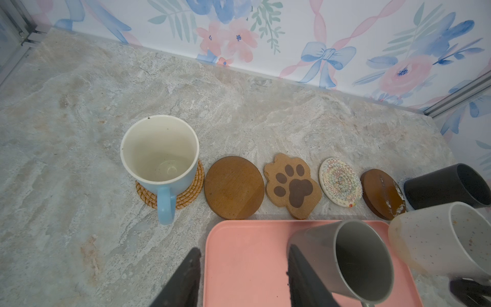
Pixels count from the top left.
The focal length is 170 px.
What's the planar correction from the current tool axis to the tray located at (239, 292)? Use a full sentence.
Answer: Getting the TCP in line with the tray located at (239, 292) takes 1 mm left and 187 mm down.
For the fingers to point straight at the grey mug located at (356, 257), how much horizontal and vertical travel is needed? Use a full sentence.
Answer: The lateral and vertical move bringing the gripper in line with the grey mug located at (356, 257) is 164 mm right and 139 mm down.
What about the worn brown round coaster located at (381, 193), within 800 mm of the jaw tips? (yes/no)
Answer: Yes.
Is the separation between the plain brown round located at (233, 187) and the tool tip below 330 mm? (yes/no)
Answer: Yes.
How far ahead along the tool axis is the grey mug located at (356, 257) from the TCP? Use a full sentence.
Answer: In the pointing direction, the distance still to close between the jaws and the grey mug located at (356, 257) is 95 mm.
